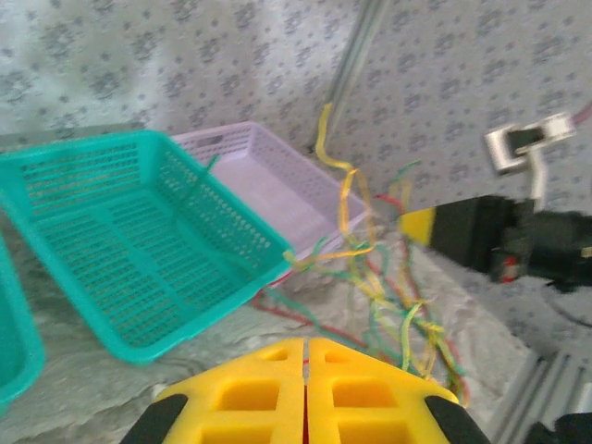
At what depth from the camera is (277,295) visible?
1.891 ft

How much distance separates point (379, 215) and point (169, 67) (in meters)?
0.53

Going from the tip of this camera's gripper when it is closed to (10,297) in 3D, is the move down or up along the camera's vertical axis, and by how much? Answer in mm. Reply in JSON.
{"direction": "down", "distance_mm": 35}

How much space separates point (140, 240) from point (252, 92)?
1.273 feet

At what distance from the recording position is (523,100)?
651mm

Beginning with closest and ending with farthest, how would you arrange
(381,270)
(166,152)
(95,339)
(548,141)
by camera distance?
(548,141) < (95,339) < (166,152) < (381,270)

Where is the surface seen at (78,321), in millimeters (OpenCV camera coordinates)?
(-275, 122, 445)

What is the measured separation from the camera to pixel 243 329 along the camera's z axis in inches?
20.23

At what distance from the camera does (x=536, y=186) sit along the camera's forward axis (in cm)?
27.6

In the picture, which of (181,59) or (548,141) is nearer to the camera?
(548,141)

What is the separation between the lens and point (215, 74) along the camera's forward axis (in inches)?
26.40

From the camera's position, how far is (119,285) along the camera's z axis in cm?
49.5

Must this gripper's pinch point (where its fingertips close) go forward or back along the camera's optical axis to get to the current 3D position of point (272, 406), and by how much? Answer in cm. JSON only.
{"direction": "back", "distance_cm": 2.5}

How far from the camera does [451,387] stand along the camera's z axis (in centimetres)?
55.7

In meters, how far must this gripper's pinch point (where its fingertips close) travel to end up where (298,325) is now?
0.47

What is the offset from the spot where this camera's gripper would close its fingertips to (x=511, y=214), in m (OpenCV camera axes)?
(0.164, -0.042, 0.188)

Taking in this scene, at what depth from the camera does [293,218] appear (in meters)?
0.73

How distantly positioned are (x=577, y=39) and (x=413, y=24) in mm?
298

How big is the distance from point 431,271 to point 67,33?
0.74 meters

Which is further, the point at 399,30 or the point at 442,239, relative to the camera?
the point at 399,30

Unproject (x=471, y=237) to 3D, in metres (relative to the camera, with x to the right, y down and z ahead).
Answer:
(0.136, 0.012, 0.289)

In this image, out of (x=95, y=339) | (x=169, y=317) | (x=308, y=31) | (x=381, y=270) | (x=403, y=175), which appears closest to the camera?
(x=95, y=339)

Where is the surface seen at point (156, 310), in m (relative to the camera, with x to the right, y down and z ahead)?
(-0.193, 0.118, 0.486)

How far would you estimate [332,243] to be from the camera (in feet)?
2.17

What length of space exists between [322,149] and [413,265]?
426 millimetres

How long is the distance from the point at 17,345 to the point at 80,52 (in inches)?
15.65
